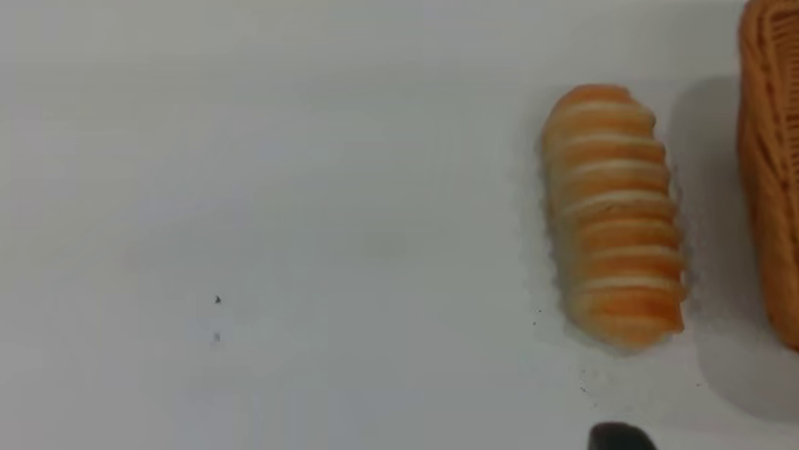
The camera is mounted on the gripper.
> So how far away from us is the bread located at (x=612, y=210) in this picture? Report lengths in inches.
18.2 in
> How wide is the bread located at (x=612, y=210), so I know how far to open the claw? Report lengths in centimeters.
6.3 cm
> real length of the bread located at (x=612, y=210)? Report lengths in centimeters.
14.8 cm
